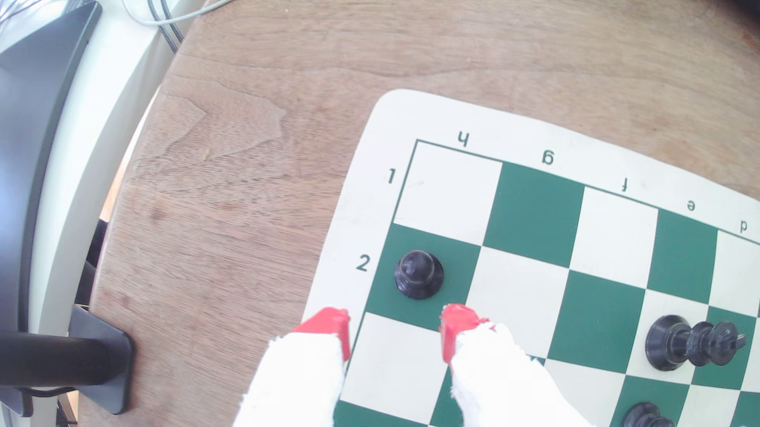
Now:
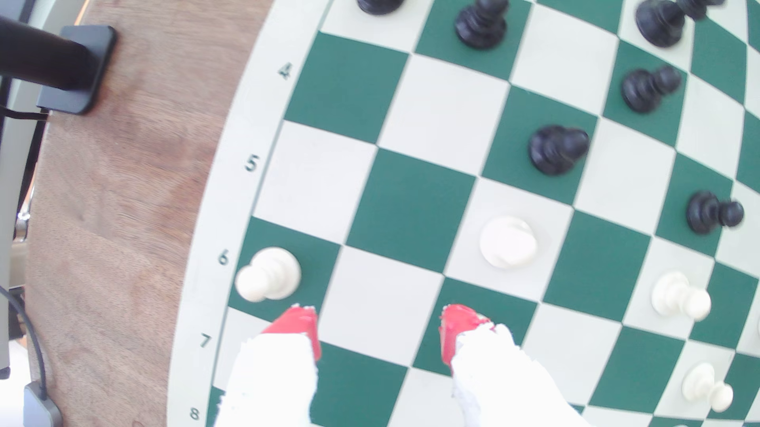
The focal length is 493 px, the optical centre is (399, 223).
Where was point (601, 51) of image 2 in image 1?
[609, 401]
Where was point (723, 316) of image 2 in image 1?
out of view
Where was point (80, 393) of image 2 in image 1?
out of view
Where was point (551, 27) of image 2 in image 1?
[565, 389]
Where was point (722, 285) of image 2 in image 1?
out of view
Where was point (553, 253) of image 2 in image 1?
out of view
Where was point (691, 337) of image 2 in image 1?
out of view
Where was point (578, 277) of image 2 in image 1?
out of view
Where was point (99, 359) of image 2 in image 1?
out of view
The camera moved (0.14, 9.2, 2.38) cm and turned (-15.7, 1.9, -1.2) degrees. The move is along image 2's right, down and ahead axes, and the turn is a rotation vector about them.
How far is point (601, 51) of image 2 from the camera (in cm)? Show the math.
In image 1: (609, 401)
Lens distortion: too large to triangulate
Estimated depth ≈ 16.2 cm
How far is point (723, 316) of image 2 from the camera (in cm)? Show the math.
In image 1: out of view, so can't triangulate
Estimated depth ≈ 16.4 cm
